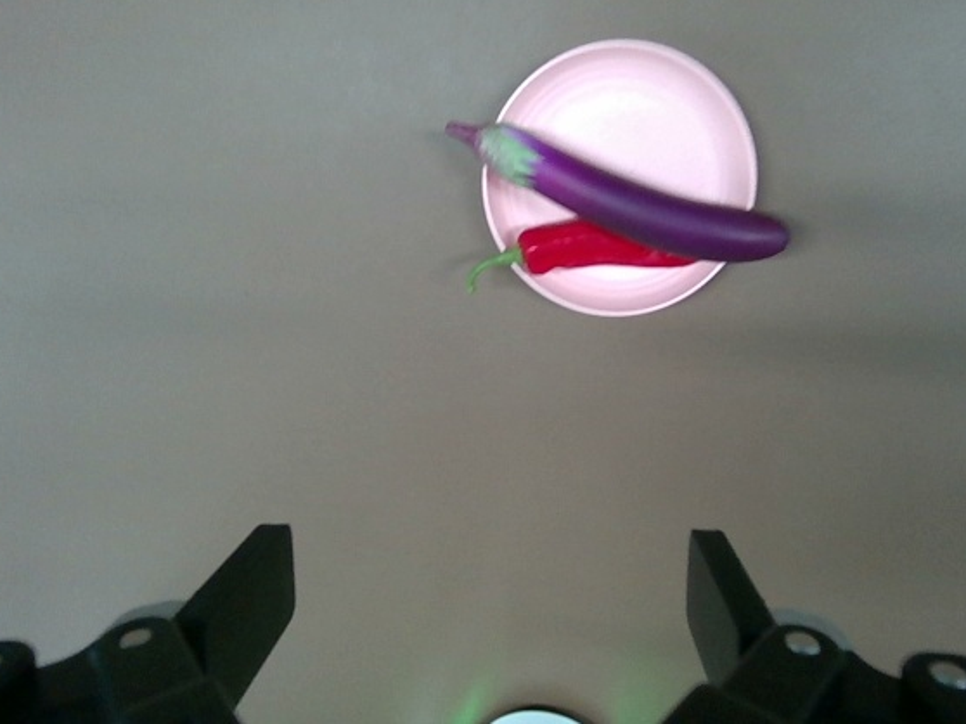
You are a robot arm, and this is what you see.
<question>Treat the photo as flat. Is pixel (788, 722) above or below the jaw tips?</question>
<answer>Below.</answer>
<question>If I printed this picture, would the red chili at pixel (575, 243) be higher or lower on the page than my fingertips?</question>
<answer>Higher.</answer>
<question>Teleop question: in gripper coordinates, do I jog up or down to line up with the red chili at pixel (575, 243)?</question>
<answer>Up.</answer>
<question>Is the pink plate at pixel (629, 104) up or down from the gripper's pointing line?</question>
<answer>Up.</answer>
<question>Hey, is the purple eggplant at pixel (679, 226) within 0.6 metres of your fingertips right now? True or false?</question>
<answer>True.</answer>
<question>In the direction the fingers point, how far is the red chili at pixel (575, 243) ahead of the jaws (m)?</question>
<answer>0.337 metres.</answer>
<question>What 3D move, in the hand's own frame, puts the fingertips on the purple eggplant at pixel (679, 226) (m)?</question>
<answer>Right by 0.109 metres, up by 0.097 metres and forward by 0.301 metres.</answer>
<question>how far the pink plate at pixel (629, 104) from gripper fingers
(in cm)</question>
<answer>40.6 centimetres.</answer>
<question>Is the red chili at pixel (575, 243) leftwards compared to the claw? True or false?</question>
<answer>False.</answer>
